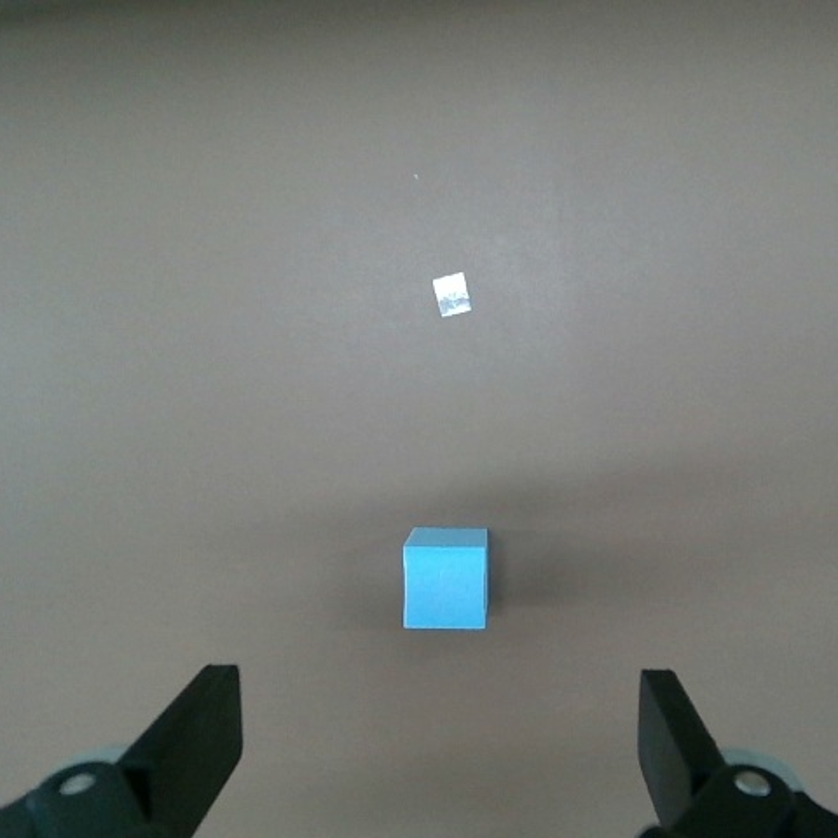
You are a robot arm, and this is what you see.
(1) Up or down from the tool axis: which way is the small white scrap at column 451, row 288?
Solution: up
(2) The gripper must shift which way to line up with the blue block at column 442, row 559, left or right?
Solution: left
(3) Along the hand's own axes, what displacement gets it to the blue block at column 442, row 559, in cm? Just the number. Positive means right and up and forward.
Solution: [-2.1, -6.1, 31.8]
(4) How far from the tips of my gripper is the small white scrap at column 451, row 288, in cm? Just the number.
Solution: 39.9
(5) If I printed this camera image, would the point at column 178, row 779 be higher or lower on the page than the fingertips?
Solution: lower
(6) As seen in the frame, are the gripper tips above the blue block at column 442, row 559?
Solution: no
